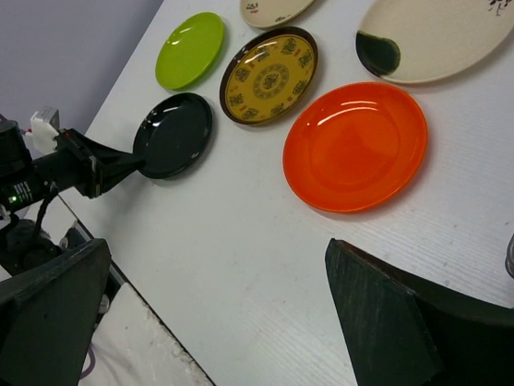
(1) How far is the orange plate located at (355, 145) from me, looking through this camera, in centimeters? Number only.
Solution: 39.1
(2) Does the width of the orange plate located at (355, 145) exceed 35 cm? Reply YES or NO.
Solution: NO
